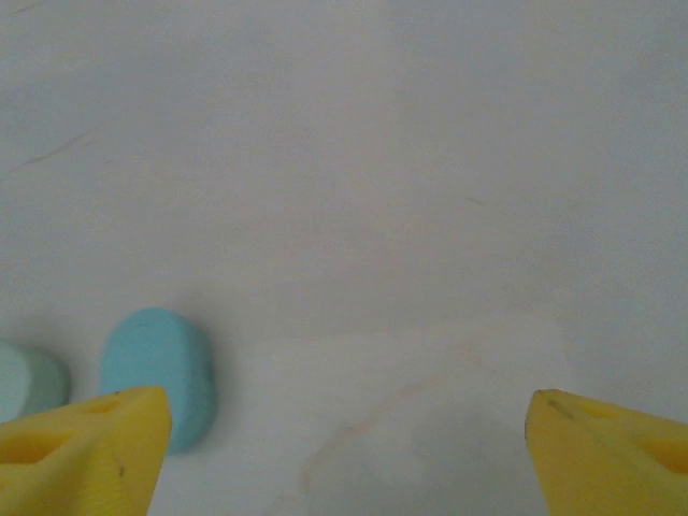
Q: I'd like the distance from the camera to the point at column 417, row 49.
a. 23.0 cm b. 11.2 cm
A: a.
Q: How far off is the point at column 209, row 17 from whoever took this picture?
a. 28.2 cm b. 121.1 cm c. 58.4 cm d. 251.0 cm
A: a.
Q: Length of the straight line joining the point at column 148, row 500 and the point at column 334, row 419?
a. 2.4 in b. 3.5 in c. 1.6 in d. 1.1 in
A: b.
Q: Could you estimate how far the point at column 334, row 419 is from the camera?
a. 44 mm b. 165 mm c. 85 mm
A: b.
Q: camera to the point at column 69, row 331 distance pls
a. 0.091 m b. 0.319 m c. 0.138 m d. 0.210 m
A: d.
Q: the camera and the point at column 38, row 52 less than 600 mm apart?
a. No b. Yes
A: b.
